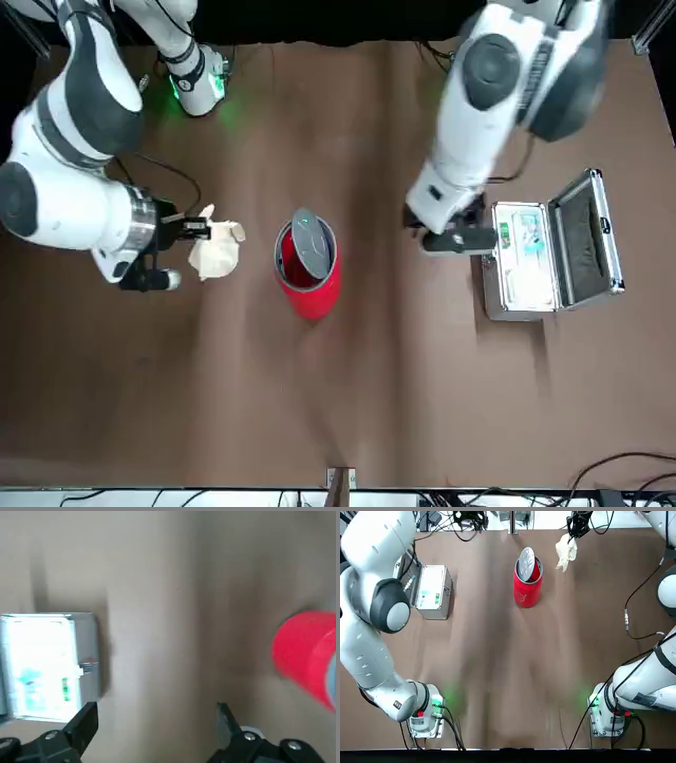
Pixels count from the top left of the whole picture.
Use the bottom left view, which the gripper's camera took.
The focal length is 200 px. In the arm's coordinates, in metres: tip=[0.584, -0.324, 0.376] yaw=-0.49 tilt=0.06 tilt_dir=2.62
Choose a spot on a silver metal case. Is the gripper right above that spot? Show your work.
Silver metal case: pixel (50, 665)
Spot straight below the gripper: (177, 640)
Error right in the picture ≈ -0.298 m
Error up in the picture ≈ -0.050 m
Picture right, in the arm's axes = (cos(yaw), sin(yaw)) = (cos(-0.49), sin(-0.49)) = (0.882, -0.471)
Picture up, in the arm's axes = (-sin(yaw), cos(yaw)) = (0.471, 0.882)
Move = error right * picture right + error up * picture up = -0.298 * (0.882, -0.471) + (-0.050) * (0.471, 0.882) = (-0.286, 0.096) m
Goal = tip + move = (0.584, -0.324) + (-0.286, 0.096) = (0.298, -0.228) m
Distance to move = sqrt((-0.286)^2 + 0.096^2) = 0.302 m
Lined up (within 0.02 m)? 0.302 >= 0.02, so no
